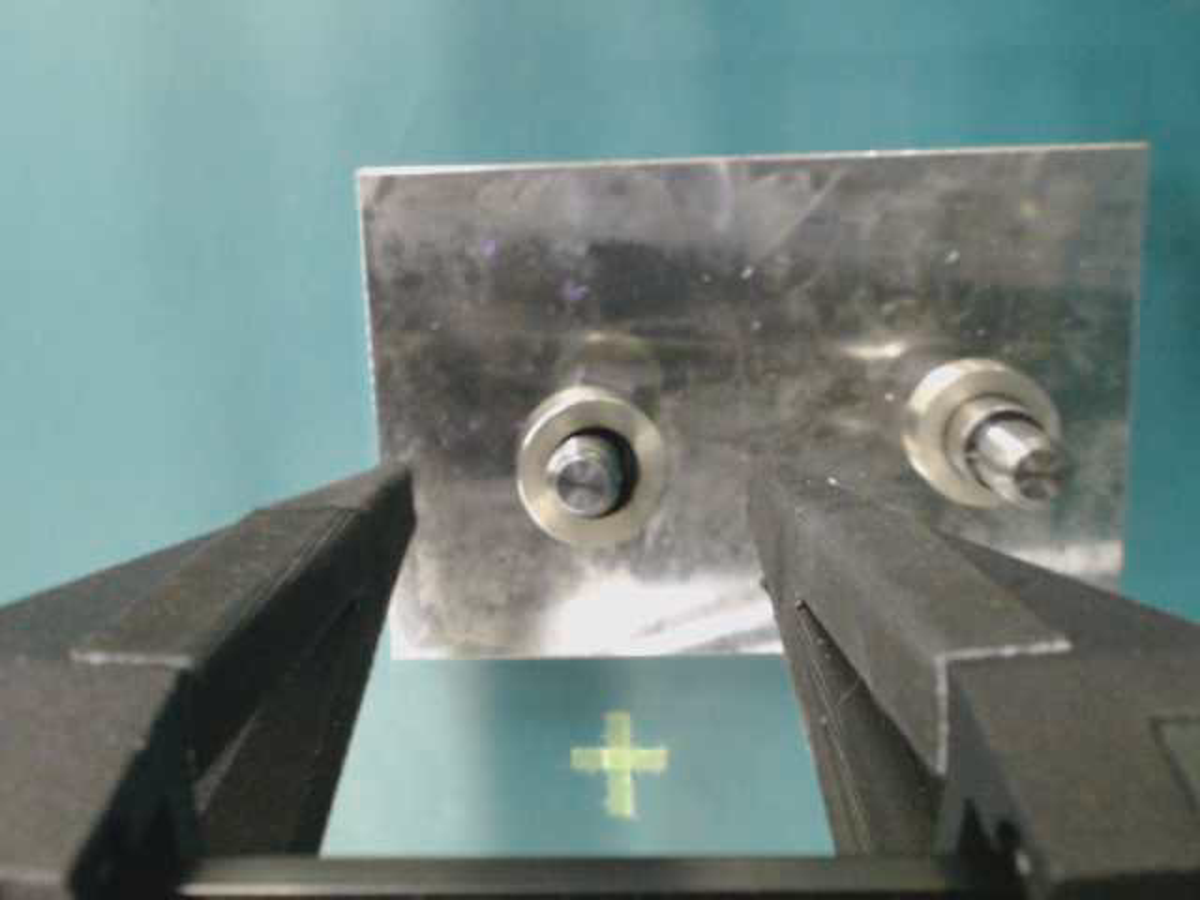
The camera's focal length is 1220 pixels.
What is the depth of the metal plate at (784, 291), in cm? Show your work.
Real size: about 14.7 cm
Opposite edges: (379, 416), (1128, 392)
Apparent size = sqrt((1128 - 379)^2 + (416 - 392)^2) = 749 px
Depth = focal length * real size / apparent size = 1220 * 14.7 / 749 = 23.9 cm
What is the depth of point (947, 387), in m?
0.213
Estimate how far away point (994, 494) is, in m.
0.208
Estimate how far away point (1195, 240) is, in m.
0.254
